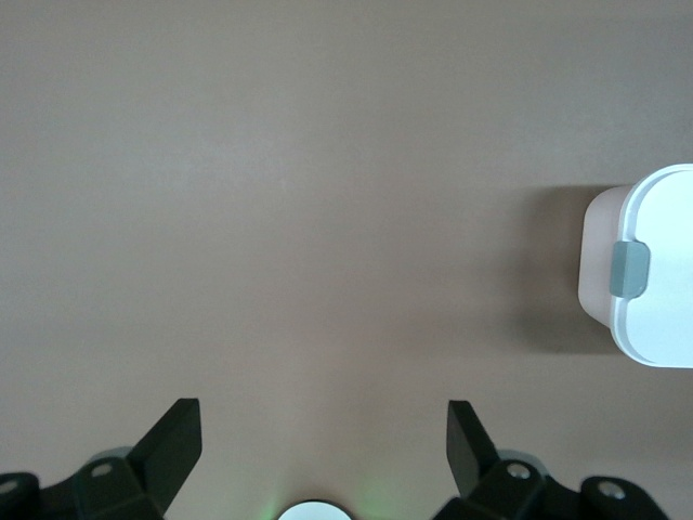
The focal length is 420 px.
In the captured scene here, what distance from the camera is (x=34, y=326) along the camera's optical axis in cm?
66.5

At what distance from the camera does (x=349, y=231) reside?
0.633 metres

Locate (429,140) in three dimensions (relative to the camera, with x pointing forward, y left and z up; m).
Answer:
(0.611, -0.116, 0.181)

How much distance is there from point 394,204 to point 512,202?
0.175m

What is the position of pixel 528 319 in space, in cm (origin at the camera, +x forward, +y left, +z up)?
(64.7, -27.7, -8.4)

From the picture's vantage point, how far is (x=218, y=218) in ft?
2.080

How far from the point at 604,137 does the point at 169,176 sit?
0.643 metres

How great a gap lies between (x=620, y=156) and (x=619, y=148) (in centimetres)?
1.1

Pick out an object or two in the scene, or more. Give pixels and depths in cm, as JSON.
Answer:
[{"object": "box", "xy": [651, 272], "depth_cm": 47.8}]

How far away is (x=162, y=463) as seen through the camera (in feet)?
0.401

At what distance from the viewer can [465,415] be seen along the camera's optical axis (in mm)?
134

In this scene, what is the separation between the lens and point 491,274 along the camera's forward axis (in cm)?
63.8

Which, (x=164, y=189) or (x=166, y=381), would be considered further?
(x=166, y=381)

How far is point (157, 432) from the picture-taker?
125 millimetres

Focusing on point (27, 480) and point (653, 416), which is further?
point (653, 416)

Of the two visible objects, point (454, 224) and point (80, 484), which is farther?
point (454, 224)

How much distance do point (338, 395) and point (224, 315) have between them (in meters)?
0.221

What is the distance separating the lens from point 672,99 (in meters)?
0.595
